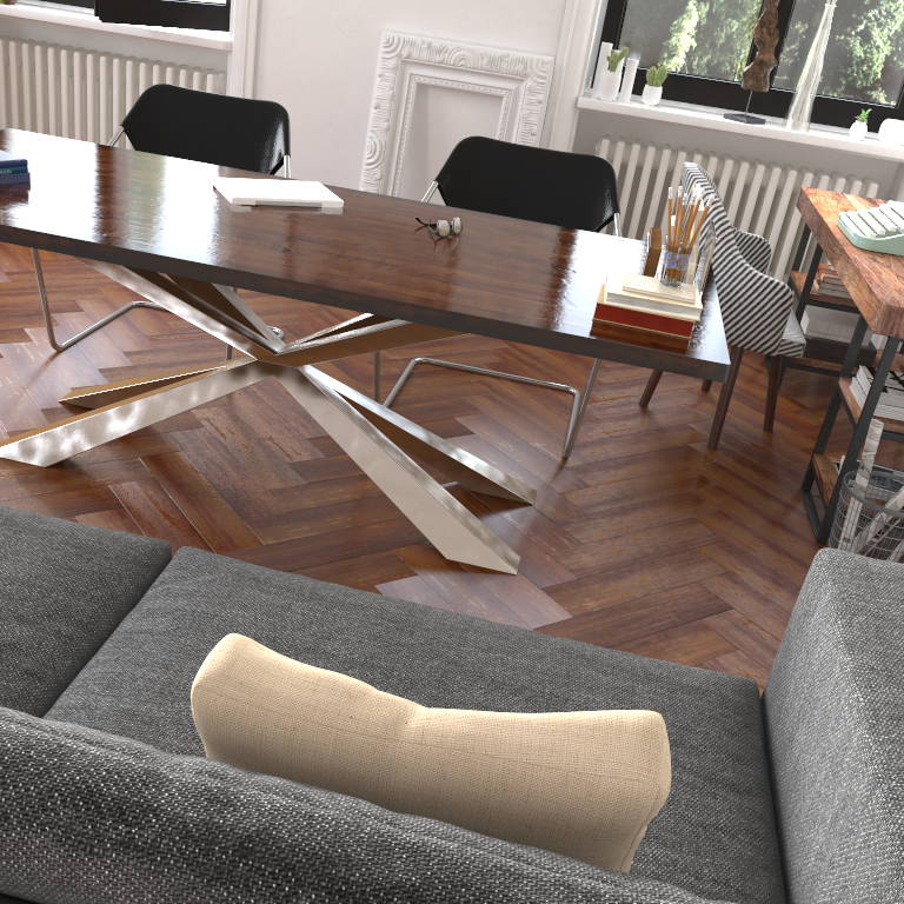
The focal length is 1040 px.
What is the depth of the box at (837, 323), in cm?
434.2
